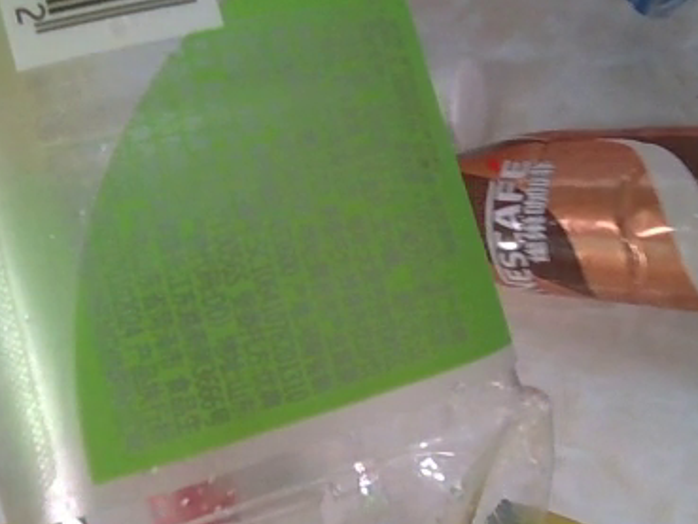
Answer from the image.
(1) Give me the range from the camera to the spot at pixel 220,156. [centimeters]
Solution: 6.5 centimetres
(2) Let me know the depth of the spot at pixel 401,239. [centimeters]
Solution: 6.9 centimetres
(3) Looking at this photo, would you say the spot at pixel 610,25 is nearer to the camera than the spot at pixel 687,443?
Solution: no
(4) Tell which is farther away: the spot at pixel 558,169 or the spot at pixel 481,394.
Solution: the spot at pixel 558,169
(5) Would you say the spot at pixel 8,116 sits under 2 centimetres away from the camera?
Solution: no
